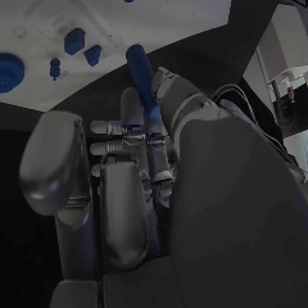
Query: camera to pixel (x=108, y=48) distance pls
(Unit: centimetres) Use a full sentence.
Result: Pixel (x=108, y=48) appears at a camera distance of 22.6 centimetres.
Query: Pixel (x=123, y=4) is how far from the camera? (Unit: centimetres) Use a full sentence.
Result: Measured from the camera, pixel (x=123, y=4) is 16.3 centimetres away.
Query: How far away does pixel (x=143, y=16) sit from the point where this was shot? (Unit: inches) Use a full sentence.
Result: Looking through the camera, pixel (x=143, y=16) is about 7.3 inches away.
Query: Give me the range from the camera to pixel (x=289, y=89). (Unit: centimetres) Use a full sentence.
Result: Seen from the camera, pixel (x=289, y=89) lies at a depth of 122.1 centimetres.
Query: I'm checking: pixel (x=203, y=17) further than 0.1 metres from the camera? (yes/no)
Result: Yes.
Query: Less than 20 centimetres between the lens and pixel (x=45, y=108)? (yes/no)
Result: No.
